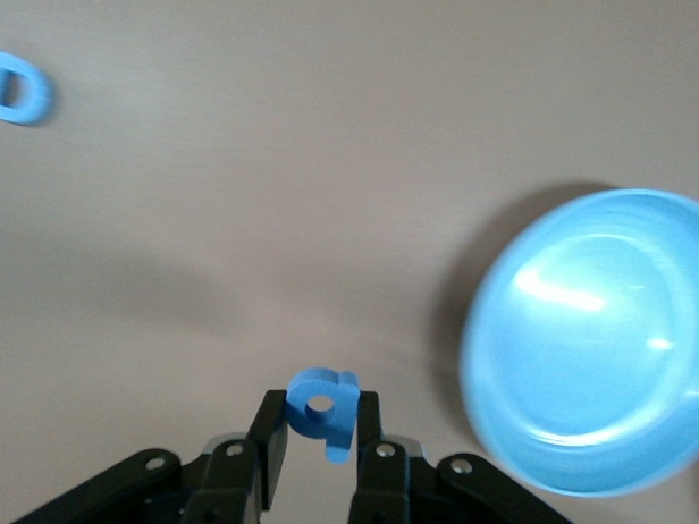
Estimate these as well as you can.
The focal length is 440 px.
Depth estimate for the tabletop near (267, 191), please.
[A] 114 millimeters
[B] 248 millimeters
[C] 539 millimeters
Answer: B
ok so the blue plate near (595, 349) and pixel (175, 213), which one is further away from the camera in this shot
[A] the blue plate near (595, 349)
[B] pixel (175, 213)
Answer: A
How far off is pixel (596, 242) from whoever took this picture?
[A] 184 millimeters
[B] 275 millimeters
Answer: B
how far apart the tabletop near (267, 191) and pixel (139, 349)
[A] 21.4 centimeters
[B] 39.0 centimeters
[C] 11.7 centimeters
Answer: C
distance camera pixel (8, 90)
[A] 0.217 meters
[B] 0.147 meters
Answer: A
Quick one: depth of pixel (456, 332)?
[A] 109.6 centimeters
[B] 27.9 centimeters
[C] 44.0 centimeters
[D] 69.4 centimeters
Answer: B
